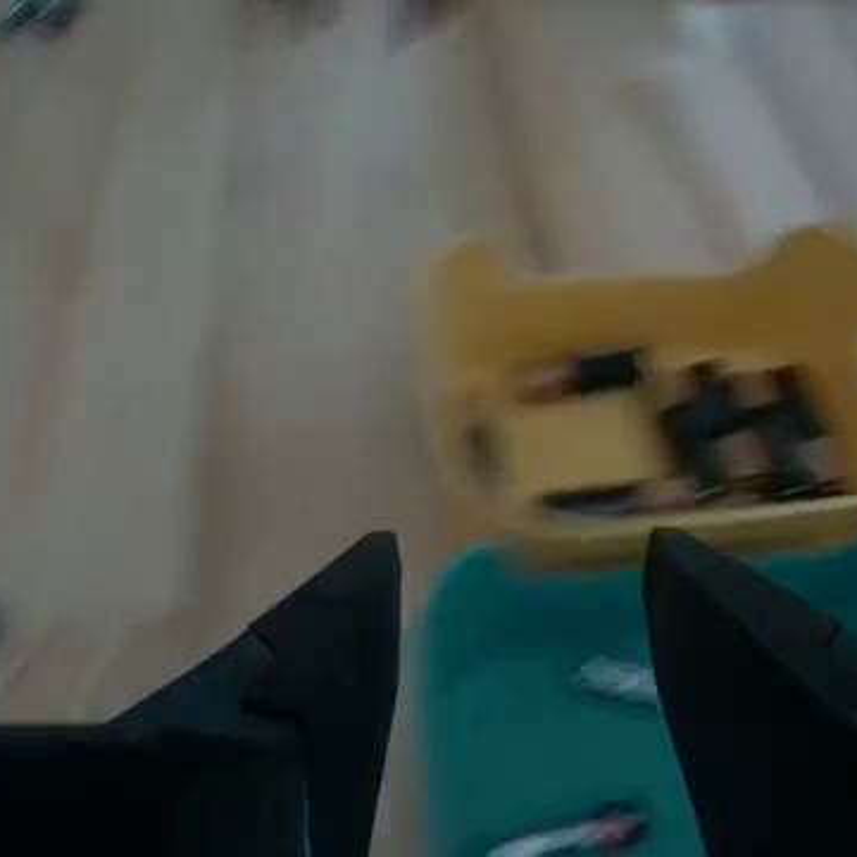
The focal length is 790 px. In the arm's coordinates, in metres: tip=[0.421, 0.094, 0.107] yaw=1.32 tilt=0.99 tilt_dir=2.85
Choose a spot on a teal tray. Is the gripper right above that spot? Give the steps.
Teal tray: at (541, 753)
Where the gripper would land: (449, 767)
Error right in the image ≈ 0.025 m
Error up in the image ≈ 0.004 m
Image right, in the arm's axes = (cos(yaw), sin(yaw)) = (cos(1.32), sin(1.32)) = (0.248, 0.969)
Image up, in the arm's axes = (-sin(yaw), cos(yaw)) = (-0.969, 0.248)
Move = error right · image right + error up · image up = 0.025 · (0.248, 0.969) + 0.004 · (-0.969, 0.248) = (0.002, 0.025) m
New position = tip + move = (0.421, 0.094) + (0.002, 0.025) = (0.423, 0.119) m
Length of the move = √(0.002² + 0.025²) = 0.025 m
Lined up (within 0.02 m)? 0.025 ≥ 0.02, so no
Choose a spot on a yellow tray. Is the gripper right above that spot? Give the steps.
Yellow tray: at (812, 310)
Where the gripper would land: (449, 767)
Error right in the image ≈ 0.123 m
Error up in the image ≈ 0.143 m
Image right, in the arm's axes = (cos(yaw), sin(yaw)) = (cos(1.32), sin(1.32)) = (0.248, 0.969)
Image up, in the arm's axes = (-sin(yaw), cos(yaw)) = (-0.969, 0.248)
Move = error right · image right + error up · image up = 0.123 · (0.248, 0.969) + 0.143 · (-0.969, 0.248) = (-0.108, 0.155) m
New position = tip + move = (0.421, 0.094) + (-0.108, 0.155) = (0.313, 0.249) m
Length of the move = √((-0.108)² + 0.155²) = 0.189 m
Lined up (within 0.02 m)? 0.189 ≥ 0.02, so no
